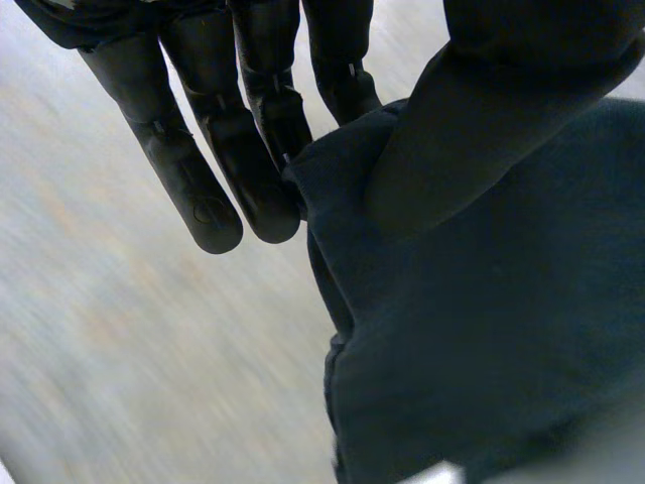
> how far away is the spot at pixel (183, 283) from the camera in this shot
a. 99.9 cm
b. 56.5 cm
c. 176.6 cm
b
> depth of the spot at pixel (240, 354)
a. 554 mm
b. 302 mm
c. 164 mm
a
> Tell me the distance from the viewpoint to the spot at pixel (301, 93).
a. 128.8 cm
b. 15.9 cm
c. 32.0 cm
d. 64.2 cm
d
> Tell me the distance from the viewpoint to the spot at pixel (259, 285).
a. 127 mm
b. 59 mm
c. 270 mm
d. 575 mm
d
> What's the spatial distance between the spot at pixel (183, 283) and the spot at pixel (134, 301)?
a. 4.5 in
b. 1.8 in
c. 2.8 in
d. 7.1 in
c
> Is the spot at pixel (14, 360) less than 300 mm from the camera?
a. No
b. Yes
a
